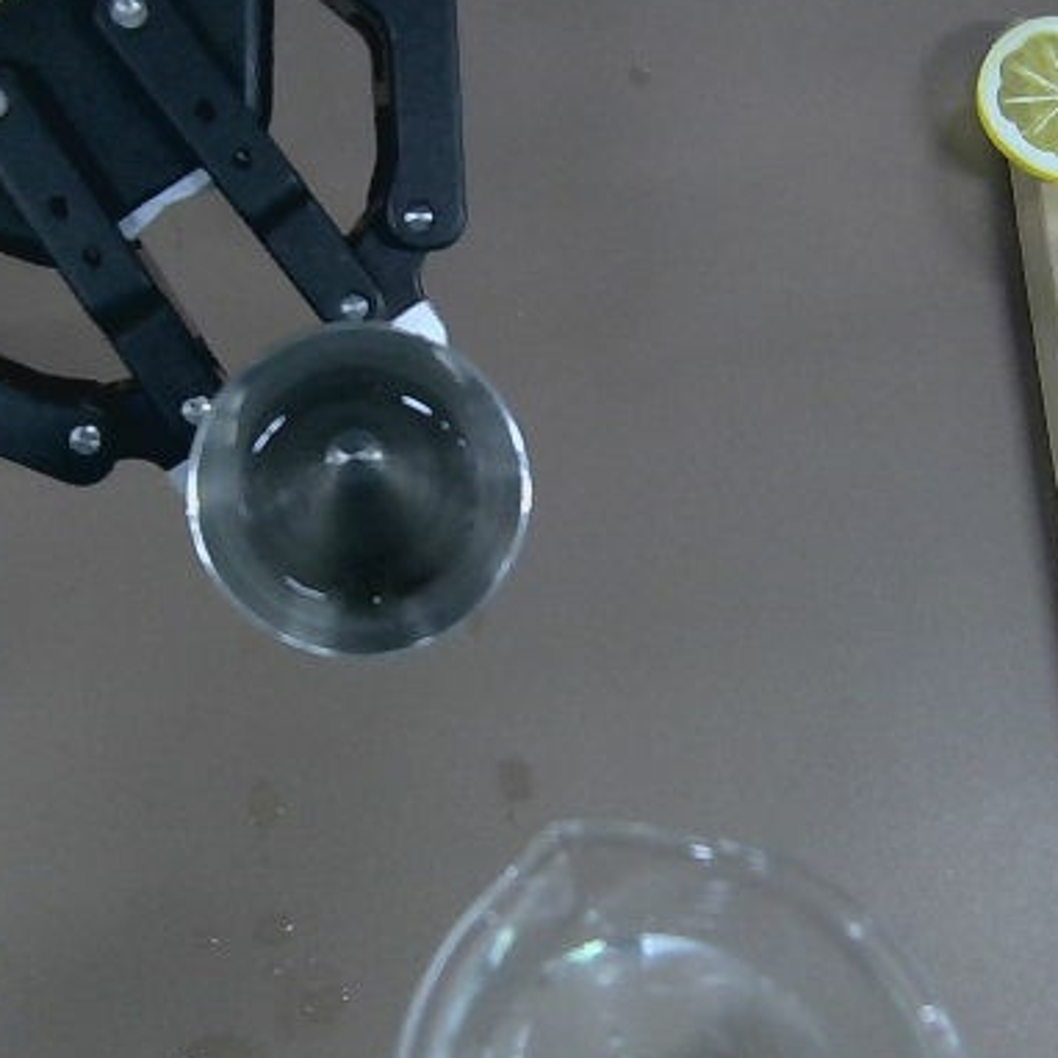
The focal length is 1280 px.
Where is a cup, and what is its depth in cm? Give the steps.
Position in the image: (655, 1006)
Edges: (414, 1001), (929, 1001)
Apparent size = 929 - 414 = 515 px
True size ≈ 16.5 cm
Distance from the camera = focal length * true size / apparent size = 1280 * 16.5 / 515 = 41.0 cm
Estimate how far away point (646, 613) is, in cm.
41.0
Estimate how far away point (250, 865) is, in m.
0.382
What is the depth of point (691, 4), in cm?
43.4
